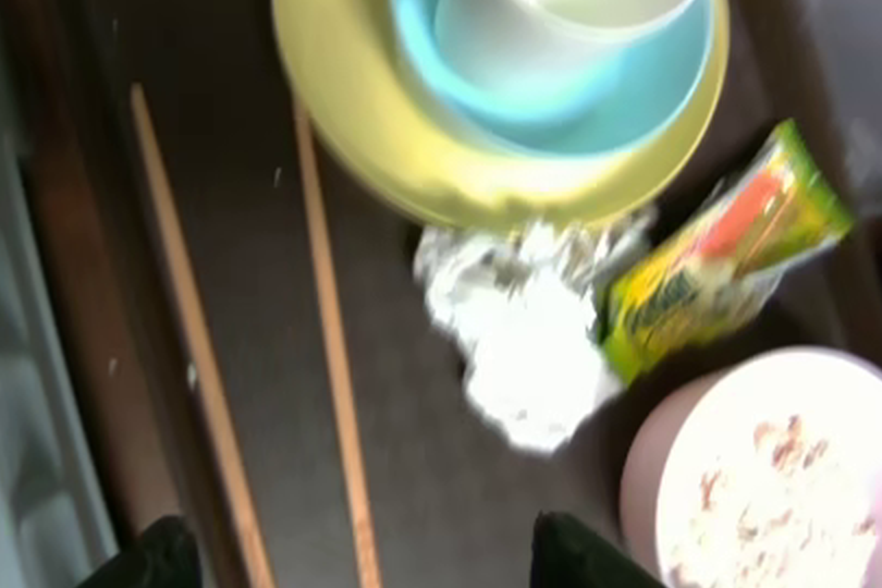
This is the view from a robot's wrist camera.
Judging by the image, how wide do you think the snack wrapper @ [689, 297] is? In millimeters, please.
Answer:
45
